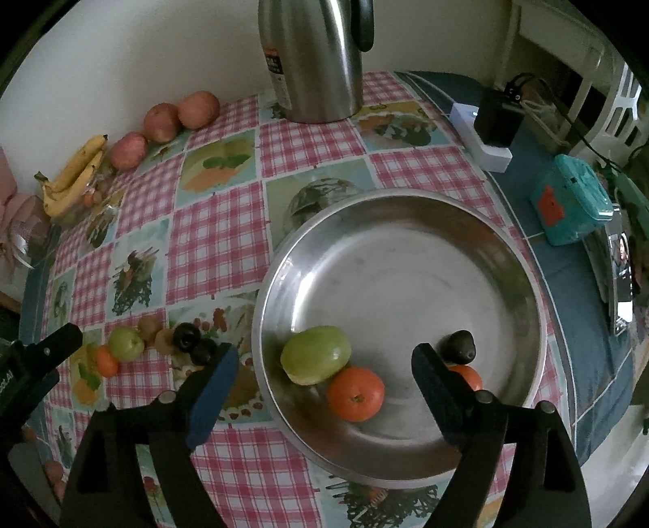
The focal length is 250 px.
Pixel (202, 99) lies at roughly 11 in from the camera.
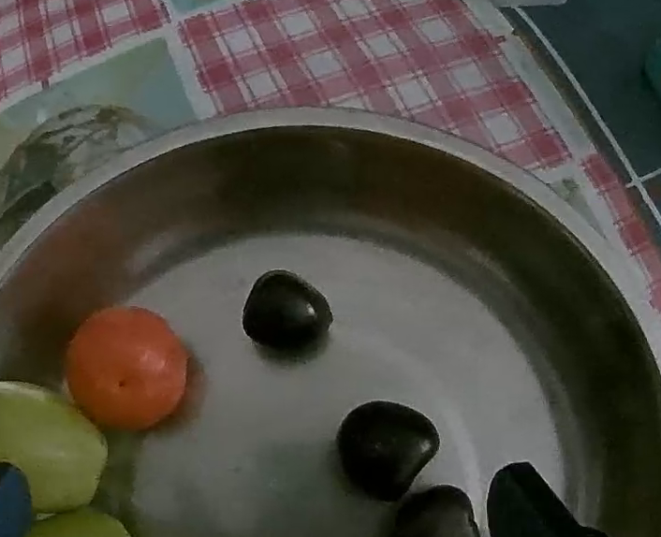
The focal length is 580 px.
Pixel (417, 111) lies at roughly 8 in from the camera.
